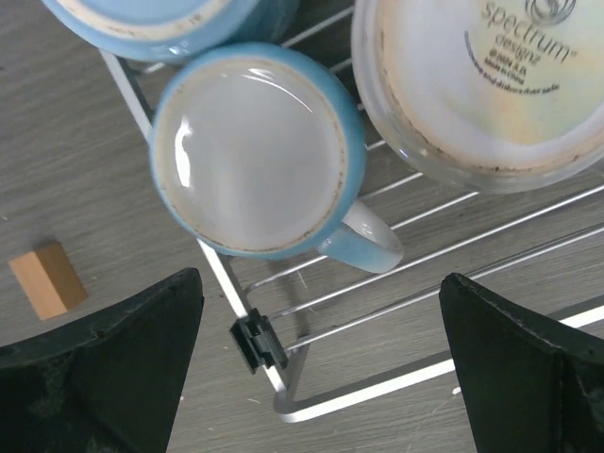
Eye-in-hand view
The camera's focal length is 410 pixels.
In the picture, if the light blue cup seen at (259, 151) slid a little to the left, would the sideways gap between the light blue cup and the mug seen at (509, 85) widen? yes
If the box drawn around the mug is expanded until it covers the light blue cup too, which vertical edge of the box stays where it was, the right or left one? right
